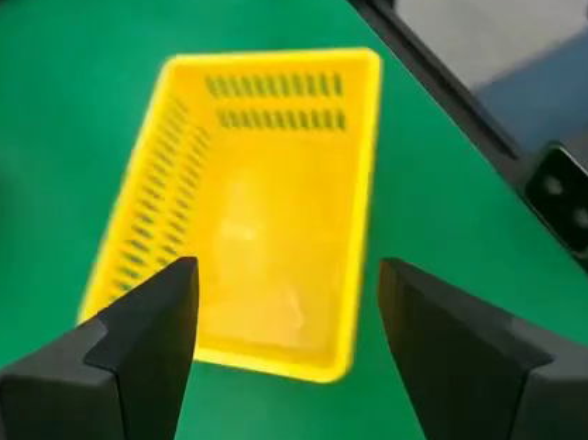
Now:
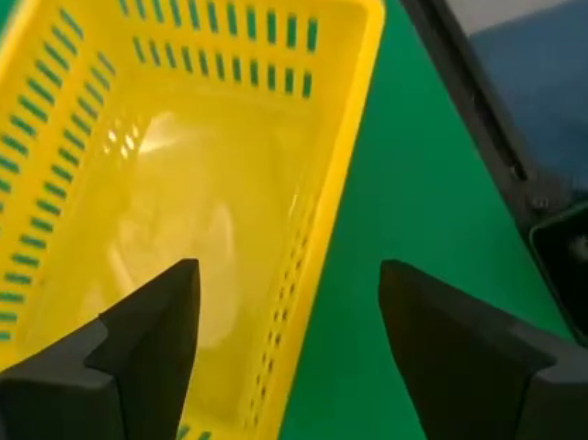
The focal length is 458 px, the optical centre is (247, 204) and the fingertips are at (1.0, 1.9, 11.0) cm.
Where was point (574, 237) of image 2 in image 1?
[546, 177]
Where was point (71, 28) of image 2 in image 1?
[182, 111]
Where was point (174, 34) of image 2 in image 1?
[246, 103]
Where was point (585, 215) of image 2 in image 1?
[547, 160]
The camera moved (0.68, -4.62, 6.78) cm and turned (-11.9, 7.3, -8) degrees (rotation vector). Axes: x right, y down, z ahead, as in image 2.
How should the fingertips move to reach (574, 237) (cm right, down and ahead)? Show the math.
Match in image 1: (546, 177)
Lens distortion: small
Without the rotation = (546, 177) rotated by (11.9, -7.3, 8) degrees = (482, 121)
Shift in y = 121 - 237 = -116 px
Pixels from centre = 121 - 204 = -83 px
Depth = (focal length * move down - pixels from centre * move ahead) / shift = (458 * (-4.62) - (-83) * 6.78) / (-116) = (-2115.96 - (-562.74)) / (-116) = -1553.22 / (-116) = 13.4 cm
Right of the camera = (x - centre x) * depth / focal length = (574 - 247) * 13.4 / 458 = 9.6 cm
Down from the camera = (y - centre y) * depth / focal length = (237 - 204) * 13.4 / 458 = 1.0 cm
Offset = (right, down, depth) - fingertips = (9.6, 1.0, 13.4) - (1.0, 1.9, 11.0) = (8.6, -0.9, 2.4) cm
Between the fingers? no
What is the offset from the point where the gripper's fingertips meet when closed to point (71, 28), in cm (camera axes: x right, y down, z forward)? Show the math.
Match in image 1: (182, 111)
Lens distortion: small
Without the rotation = (182, 111) rotated by (11.9, -7.3, 8) degrees = (136, -11)
Shift in x = 136 - 71 = 65 px
Pixels from centre = 136 - 247 = -111 px
Depth = (focal length * move right - pixels from centre * move ahead) / shift = (458 * 0.68 - (-111) * 6.78) / 65 = (311.44 - (-752.58)) / 65 = 1064.02 / 65 = 16.4 cm
Right of the camera = (x - centre x) * depth / focal length = (71 - 247) * 16.4 / 458 = -6.3 cm
Down from the camera = (y - centre y) * depth / focal length = (28 - 204) * 16.4 / 458 = -6.3 cm
Offset = (right, down, depth) - fingertips = (-6.3, -6.3, 16.4) - (1.0, 1.9, 11.0) = (-7.3, -8.2, 5.4) cm
Between the fingers? no
